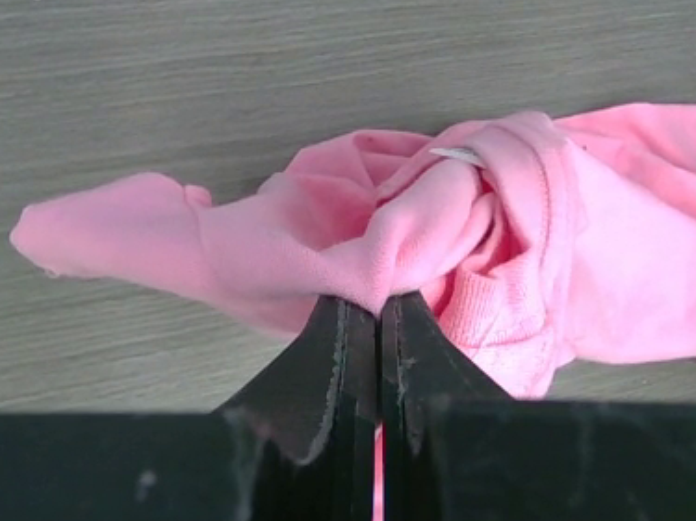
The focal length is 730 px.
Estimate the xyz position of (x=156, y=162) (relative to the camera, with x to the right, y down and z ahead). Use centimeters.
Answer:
(-9.7, -5.1, 37.7)

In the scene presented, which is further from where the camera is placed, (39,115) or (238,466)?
(39,115)

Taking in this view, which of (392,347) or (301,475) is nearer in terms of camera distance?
(301,475)

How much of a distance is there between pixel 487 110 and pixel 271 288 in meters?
0.290

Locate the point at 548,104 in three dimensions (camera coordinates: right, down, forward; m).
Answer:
(0.120, -0.093, 0.422)

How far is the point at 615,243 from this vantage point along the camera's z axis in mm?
331

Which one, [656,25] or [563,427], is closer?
[563,427]

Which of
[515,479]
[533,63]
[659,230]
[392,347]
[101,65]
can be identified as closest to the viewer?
[515,479]

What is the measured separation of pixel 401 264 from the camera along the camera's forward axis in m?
0.137

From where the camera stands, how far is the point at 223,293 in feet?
0.563

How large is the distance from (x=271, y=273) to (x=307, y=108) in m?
0.250

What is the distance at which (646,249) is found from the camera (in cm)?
34.1

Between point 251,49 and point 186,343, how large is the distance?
158 millimetres

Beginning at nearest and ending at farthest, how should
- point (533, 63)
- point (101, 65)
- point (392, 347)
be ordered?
point (392, 347) < point (101, 65) < point (533, 63)

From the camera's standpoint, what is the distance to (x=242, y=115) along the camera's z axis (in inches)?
15.15

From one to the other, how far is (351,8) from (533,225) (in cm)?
26.9

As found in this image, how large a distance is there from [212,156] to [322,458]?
350 mm

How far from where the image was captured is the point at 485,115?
41.4 centimetres

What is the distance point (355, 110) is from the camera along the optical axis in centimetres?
39.8

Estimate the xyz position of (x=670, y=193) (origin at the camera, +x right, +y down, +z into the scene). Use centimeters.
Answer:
(18.1, -3.7, 39.6)

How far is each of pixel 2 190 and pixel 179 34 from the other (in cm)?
11.6

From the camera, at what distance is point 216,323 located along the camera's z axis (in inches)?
15.16

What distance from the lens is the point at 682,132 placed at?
42.5 cm
